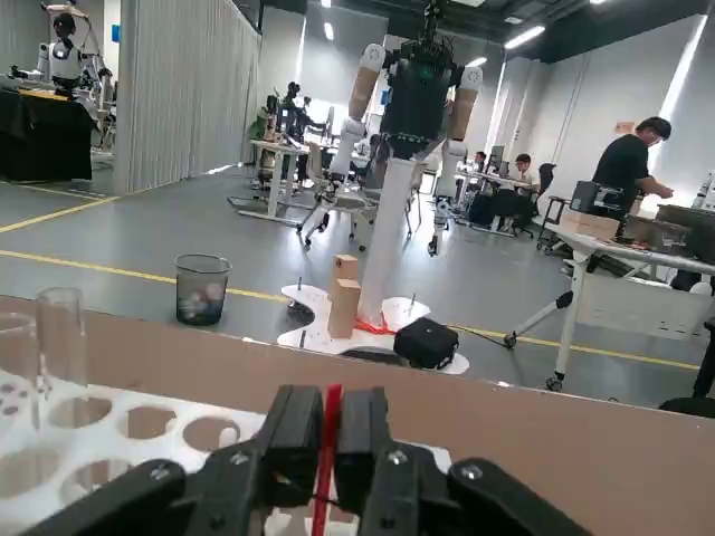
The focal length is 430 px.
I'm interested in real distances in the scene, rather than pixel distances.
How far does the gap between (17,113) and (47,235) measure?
62.36 inches

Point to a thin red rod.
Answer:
(326,446)

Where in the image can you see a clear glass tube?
(62, 335)

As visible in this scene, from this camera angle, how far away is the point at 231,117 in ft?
23.63

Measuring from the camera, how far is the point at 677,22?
16.934 ft

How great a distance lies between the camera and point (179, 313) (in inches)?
80.30

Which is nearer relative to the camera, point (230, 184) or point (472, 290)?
point (472, 290)

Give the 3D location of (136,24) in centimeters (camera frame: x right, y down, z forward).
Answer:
(-198.9, -220.9, 380.0)

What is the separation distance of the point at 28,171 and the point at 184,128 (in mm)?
1908

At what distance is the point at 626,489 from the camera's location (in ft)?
1.15

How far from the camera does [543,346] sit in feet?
8.51

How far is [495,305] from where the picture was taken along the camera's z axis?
317.2cm

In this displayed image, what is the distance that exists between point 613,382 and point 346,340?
1498 mm

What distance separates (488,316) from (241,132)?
6569mm

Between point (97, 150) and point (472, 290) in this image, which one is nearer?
point (472, 290)

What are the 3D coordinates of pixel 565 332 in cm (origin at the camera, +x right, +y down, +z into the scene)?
(99.3, 28.9, 208.5)

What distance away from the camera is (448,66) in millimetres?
1750

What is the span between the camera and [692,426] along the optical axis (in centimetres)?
47.3

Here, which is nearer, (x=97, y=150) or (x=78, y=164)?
(x=78, y=164)
